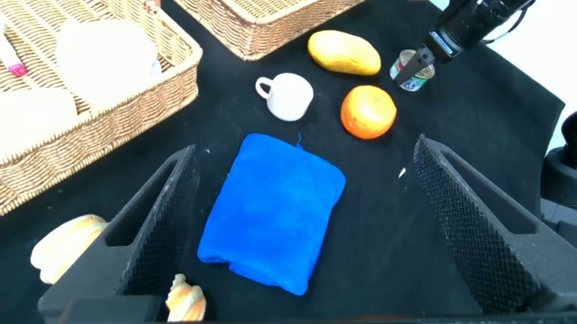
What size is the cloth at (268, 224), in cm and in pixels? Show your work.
Actual size ≈ 15.0 cm
Endpoints: (248, 278), (298, 146)
Size in the image = √((298 - 248)² + (278 - 146)²) = 141 px
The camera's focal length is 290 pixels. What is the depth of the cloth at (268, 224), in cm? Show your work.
Depth = focal length · actual size / size in the image = 290 · 15.0 / 141 = 30.9 cm
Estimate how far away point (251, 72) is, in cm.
42.3
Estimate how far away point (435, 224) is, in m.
0.376
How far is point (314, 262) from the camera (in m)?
0.285
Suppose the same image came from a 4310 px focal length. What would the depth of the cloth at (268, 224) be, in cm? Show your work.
Depth = focal length · actual size / size in the image = 4310 · 15.0 / 141 = 458.5 cm
